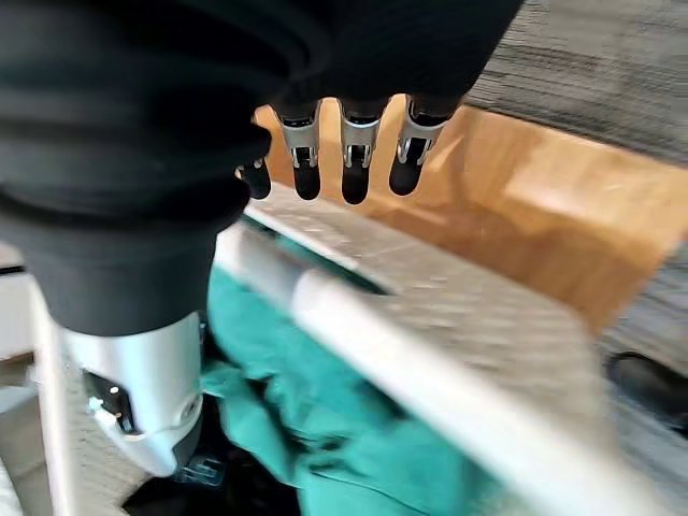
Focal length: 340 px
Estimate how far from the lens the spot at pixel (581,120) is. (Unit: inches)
19.9
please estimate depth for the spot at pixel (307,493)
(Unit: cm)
19.5
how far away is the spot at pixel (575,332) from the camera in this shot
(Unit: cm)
15.1
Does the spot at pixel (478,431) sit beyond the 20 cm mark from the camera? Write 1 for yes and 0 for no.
0
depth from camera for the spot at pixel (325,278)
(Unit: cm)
12.3
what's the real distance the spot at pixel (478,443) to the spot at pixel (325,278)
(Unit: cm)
6.8
